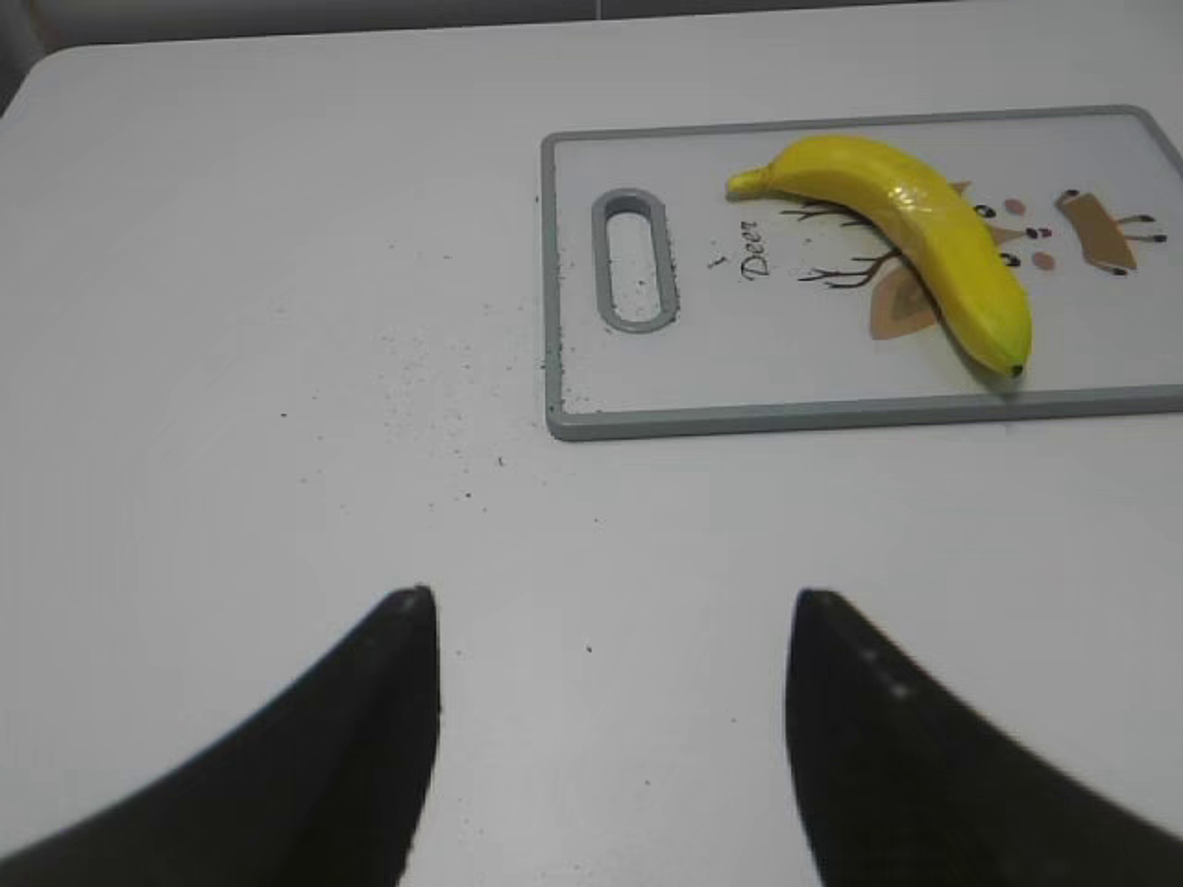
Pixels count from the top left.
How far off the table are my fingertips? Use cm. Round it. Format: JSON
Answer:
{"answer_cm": 20}
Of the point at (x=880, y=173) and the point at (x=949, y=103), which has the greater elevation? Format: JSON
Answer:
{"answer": "point at (x=880, y=173)"}
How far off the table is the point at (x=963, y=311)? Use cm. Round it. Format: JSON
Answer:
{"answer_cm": 3}
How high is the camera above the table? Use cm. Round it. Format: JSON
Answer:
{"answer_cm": 32}
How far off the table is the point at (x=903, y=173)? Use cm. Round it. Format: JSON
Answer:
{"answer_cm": 4}
